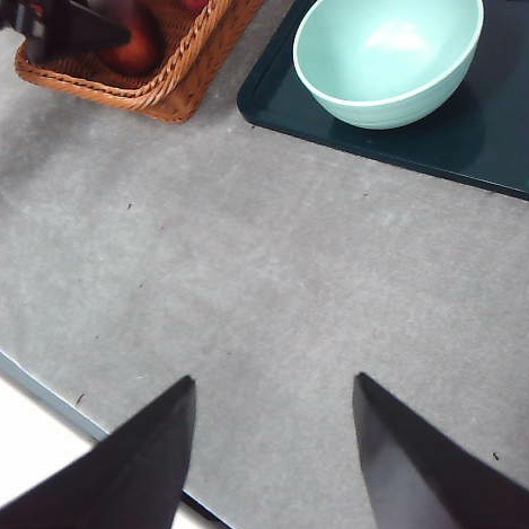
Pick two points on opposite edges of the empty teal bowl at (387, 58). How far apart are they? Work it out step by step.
Actual size ≈ 11.0 cm
Edge pixels: (293, 64), (469, 64)
Size in the image = 469 − 293 = 176 px
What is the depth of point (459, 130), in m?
0.344
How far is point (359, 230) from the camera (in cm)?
34.3
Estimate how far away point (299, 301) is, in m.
0.337
